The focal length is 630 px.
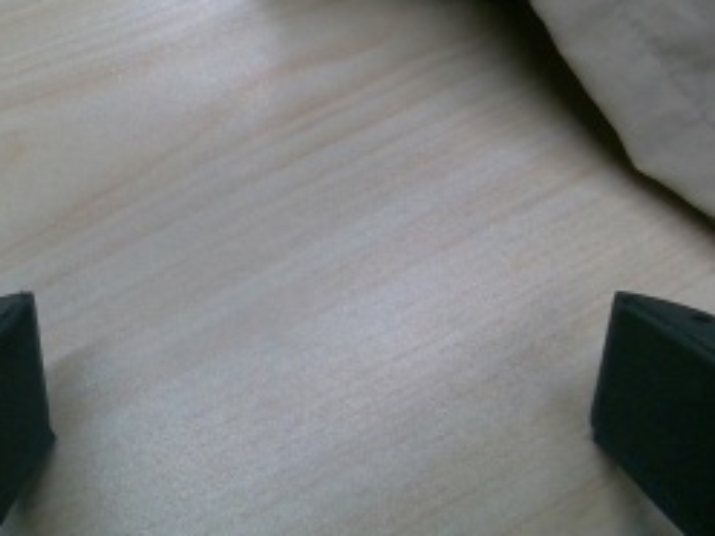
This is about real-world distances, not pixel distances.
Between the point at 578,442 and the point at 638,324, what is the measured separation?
29mm

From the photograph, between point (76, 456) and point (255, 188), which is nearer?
point (76, 456)

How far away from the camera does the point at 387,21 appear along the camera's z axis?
0.15 metres

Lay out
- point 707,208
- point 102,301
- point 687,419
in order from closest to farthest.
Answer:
point 687,419, point 102,301, point 707,208

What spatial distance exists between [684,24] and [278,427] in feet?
0.38

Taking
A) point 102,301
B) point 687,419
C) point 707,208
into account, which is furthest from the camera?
point 707,208

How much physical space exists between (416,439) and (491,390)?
16mm

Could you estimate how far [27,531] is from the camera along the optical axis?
86 mm

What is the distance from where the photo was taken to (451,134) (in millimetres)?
138

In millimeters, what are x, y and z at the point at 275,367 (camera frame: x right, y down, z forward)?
(-14, 17, 106)

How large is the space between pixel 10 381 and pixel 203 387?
36mm

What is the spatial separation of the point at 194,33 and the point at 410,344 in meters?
0.09

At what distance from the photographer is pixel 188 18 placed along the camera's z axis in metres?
0.14

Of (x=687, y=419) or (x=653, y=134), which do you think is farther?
(x=653, y=134)

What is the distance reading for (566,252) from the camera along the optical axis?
126mm

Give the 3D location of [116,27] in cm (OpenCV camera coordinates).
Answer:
(-5.6, -5.6, 14.0)

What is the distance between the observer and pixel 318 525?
9.5 cm

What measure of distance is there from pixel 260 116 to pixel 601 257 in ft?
0.24

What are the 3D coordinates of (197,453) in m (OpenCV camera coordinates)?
(-0.026, 0.030, 0.097)

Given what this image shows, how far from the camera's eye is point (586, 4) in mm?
141

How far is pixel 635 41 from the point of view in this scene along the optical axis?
139 millimetres

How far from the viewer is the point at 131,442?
95 millimetres

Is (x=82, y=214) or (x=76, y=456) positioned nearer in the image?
(x=76, y=456)
